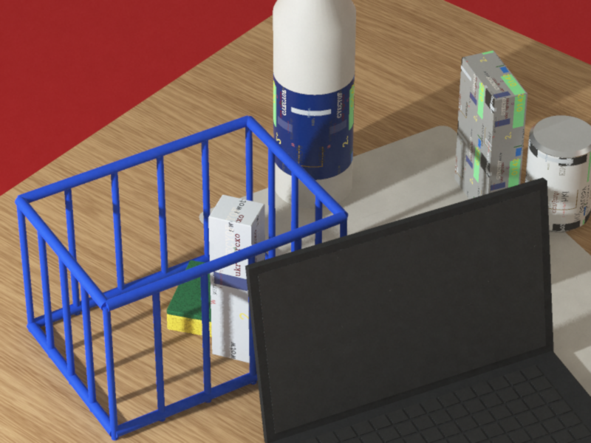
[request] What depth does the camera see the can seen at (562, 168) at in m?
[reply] about 2.44 m
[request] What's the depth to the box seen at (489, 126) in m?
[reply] about 2.44 m
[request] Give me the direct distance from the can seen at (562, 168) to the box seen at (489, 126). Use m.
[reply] about 0.09 m
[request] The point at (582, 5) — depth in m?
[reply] about 4.42 m
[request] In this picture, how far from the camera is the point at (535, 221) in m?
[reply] about 2.25 m
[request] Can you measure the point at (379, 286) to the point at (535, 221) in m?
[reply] about 0.18 m
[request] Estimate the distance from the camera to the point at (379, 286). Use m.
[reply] about 2.21 m
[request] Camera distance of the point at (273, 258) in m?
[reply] about 2.15 m
